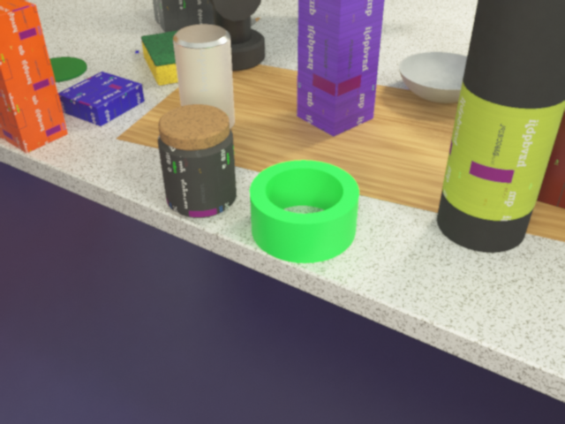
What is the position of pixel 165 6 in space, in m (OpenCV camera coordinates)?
(-0.193, -0.339, 1.016)

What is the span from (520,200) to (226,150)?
10.99 inches

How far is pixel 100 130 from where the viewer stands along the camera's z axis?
786 mm

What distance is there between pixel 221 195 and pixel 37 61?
27.9 cm

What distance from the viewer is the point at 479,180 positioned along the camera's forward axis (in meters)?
0.551

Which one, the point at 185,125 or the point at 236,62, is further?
the point at 236,62

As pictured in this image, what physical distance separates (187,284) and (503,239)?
1.177 meters

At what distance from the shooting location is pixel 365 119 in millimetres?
794

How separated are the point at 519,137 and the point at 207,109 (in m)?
0.297

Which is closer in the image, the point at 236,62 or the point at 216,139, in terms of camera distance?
the point at 216,139

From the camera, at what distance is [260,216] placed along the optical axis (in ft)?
1.887

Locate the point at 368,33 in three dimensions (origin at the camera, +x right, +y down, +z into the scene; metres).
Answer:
(0.100, -0.209, 0.718)

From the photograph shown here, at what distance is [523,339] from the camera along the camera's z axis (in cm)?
50.9

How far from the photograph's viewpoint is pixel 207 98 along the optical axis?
73.3 cm

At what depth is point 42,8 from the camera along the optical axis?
114.4cm

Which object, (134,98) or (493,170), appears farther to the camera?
(134,98)

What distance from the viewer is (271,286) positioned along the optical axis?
5.398 feet

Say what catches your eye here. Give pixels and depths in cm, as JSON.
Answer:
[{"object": "bowl", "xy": [434, 74], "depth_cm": 88.7}]
